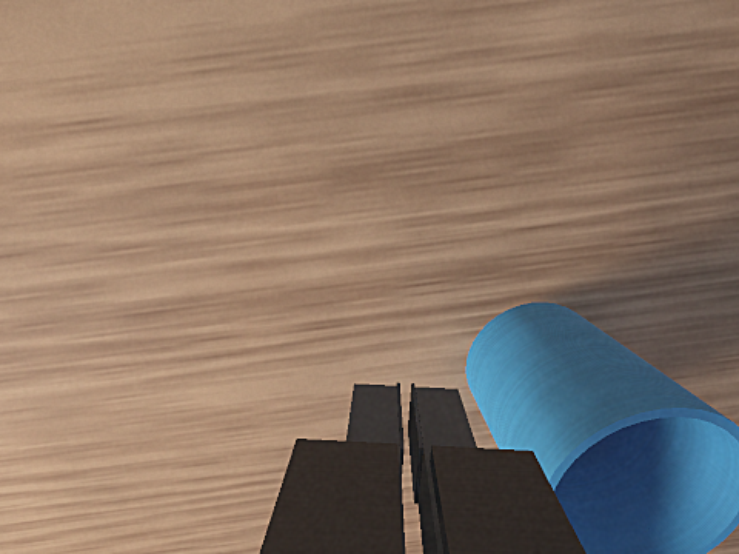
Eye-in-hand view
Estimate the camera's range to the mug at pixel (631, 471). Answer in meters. 0.146
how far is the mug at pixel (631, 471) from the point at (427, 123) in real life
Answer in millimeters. 163
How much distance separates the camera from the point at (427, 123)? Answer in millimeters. 151
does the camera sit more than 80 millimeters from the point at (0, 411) Yes.
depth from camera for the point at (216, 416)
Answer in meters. 0.190
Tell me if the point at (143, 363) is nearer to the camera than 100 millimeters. No.
